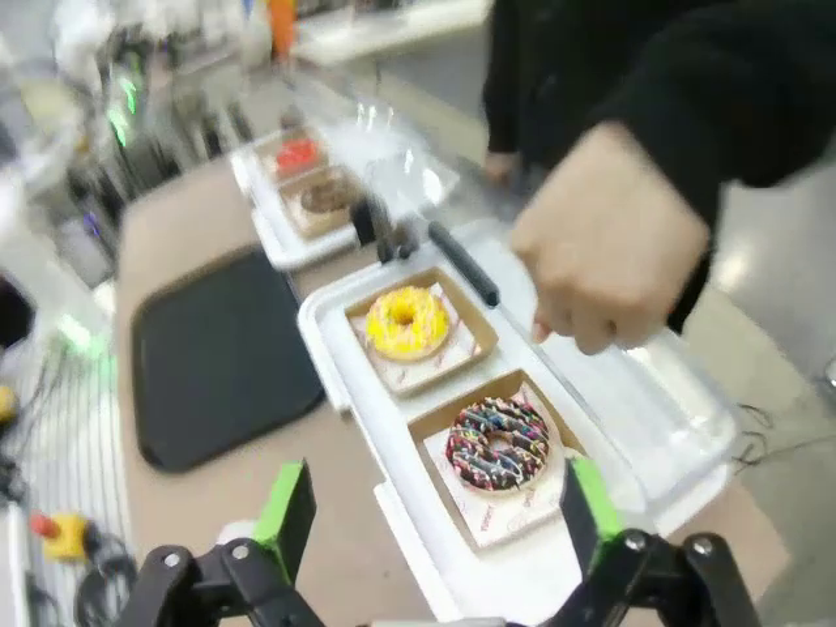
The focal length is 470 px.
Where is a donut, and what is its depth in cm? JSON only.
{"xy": [489, 469], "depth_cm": 38.8}
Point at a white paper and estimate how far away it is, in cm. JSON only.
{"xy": [401, 375], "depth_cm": 50.7}
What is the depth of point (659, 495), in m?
0.24
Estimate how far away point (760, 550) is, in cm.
32.1
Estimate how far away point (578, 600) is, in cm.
7.5
